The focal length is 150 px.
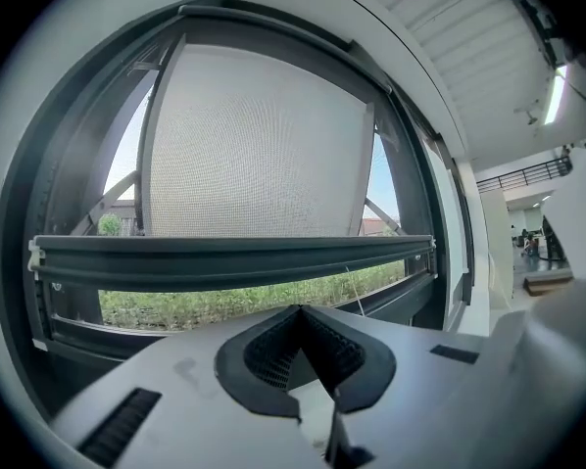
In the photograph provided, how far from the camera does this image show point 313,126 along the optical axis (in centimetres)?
46.6

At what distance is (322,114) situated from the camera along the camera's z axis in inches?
18.28

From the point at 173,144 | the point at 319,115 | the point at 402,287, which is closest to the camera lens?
the point at 402,287

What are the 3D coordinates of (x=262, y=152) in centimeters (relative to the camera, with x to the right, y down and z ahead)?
(-9.8, -25.9, 42.6)

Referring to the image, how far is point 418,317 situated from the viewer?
0.38 meters

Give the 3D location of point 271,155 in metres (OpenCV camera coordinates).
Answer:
(-0.069, -0.255, 0.440)

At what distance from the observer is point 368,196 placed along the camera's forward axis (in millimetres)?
588

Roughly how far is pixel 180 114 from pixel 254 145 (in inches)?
9.56

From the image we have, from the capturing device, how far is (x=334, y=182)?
563 mm

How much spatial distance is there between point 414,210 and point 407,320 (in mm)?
357

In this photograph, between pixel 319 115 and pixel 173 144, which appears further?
pixel 319 115

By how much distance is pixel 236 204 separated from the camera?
435mm

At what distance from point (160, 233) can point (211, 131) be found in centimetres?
33.2

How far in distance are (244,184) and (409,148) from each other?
58.4cm

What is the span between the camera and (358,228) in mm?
627

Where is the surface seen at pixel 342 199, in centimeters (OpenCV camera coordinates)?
(20.9, -14.9, 59.7)

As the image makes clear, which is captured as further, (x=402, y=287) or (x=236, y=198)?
(x=236, y=198)

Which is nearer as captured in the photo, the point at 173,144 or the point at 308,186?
the point at 173,144

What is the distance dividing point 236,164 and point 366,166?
52.2cm

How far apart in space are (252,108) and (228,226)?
38.4 cm

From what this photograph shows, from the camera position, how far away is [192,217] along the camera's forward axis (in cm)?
38.9

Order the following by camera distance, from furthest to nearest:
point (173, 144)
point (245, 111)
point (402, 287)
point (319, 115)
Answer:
point (319, 115)
point (245, 111)
point (173, 144)
point (402, 287)

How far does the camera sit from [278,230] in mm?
514
